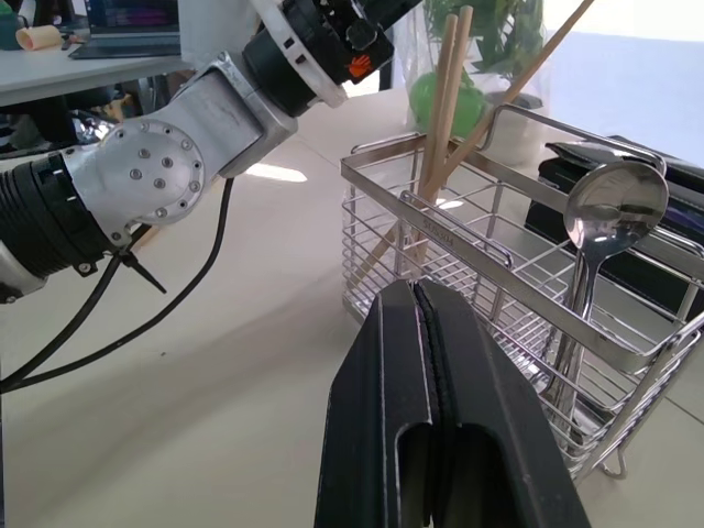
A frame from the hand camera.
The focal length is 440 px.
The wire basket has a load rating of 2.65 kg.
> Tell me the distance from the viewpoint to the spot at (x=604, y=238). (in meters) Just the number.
0.220
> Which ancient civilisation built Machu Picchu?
The Inca
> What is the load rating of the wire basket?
2.65 kg
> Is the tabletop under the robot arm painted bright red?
No, the tabletop is a pale, off-white colour.
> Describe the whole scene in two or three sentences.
A black gripper points toward a wire basket on a pale tabletop, with wooden sticks and shiny metal utensils standing in the basket. A silver and black robot arm with dangling black cables reaches in from the left. Behind them are a green rounded object, some leafy plants and part of a laptop on another surface.
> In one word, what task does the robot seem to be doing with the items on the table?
Sorting
